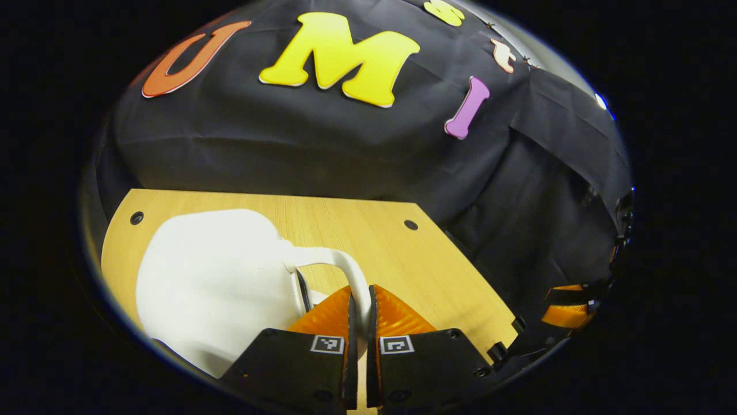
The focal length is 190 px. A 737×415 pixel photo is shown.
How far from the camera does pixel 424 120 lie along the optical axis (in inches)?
19.69

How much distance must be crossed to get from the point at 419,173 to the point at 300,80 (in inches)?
20.97

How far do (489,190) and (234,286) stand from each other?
108.3 cm

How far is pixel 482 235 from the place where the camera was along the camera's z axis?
33.91 inches

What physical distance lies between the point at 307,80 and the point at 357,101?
0.14 meters

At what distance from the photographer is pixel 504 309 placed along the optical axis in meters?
0.43

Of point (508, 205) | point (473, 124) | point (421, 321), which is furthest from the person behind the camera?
point (508, 205)

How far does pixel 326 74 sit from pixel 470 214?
992 mm

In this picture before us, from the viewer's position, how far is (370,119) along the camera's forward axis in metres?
0.44

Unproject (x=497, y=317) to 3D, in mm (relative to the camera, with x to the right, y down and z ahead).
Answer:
(416, 388, 381)

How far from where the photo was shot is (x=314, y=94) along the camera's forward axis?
1.106ft

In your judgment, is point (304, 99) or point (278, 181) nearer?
point (304, 99)

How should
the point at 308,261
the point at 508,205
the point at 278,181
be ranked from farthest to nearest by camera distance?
1. the point at 508,205
2. the point at 278,181
3. the point at 308,261

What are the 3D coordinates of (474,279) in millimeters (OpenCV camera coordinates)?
(369, 269, 519)

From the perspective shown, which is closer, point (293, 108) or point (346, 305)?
point (346, 305)

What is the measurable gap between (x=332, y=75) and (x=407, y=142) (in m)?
0.33

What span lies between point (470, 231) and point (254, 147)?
1.06m

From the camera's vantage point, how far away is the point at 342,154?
1.606 ft

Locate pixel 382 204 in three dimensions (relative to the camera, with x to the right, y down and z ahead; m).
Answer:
(0.055, -0.026, 0.679)

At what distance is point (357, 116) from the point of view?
1.386 feet

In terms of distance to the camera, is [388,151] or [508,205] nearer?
[388,151]

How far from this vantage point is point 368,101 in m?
0.40

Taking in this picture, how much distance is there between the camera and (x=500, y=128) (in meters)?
0.65
